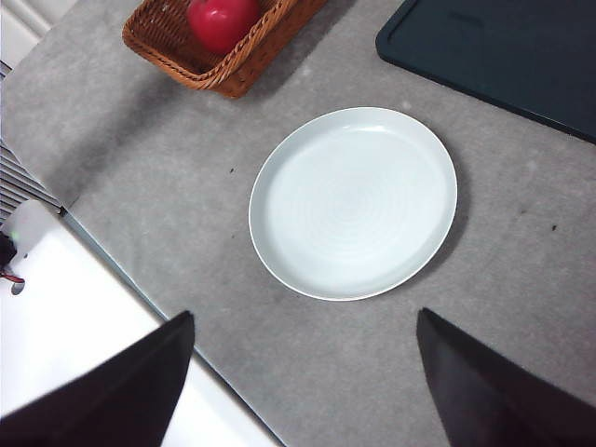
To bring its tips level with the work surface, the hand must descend 221 mm.
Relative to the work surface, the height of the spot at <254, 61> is 27 mm.
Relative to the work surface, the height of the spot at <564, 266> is 0 mm.
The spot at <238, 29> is 44 mm above the work surface.
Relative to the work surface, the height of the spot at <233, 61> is 61 mm.
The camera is 339 mm above the work surface.
